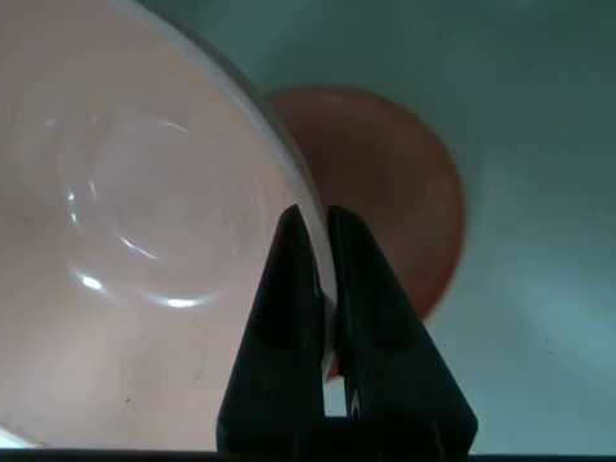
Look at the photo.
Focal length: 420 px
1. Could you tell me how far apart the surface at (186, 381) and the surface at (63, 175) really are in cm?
10.3 centimetres
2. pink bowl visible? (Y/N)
Y
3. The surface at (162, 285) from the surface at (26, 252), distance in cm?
6.1 centimetres
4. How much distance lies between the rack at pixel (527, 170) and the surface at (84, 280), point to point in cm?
I don't see a rack.
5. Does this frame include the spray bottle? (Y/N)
N
